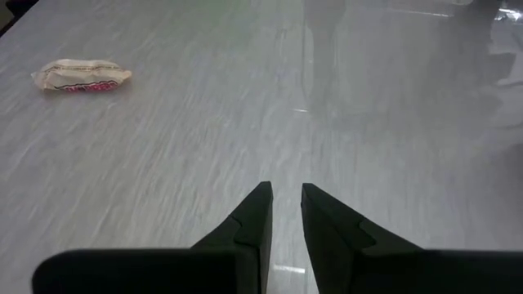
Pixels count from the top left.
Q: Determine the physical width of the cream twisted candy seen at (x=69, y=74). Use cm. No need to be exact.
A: ~3 centimeters
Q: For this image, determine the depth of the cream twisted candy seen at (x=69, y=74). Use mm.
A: ~229 millimeters
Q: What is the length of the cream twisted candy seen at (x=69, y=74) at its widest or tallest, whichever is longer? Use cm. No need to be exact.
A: ~8 centimeters
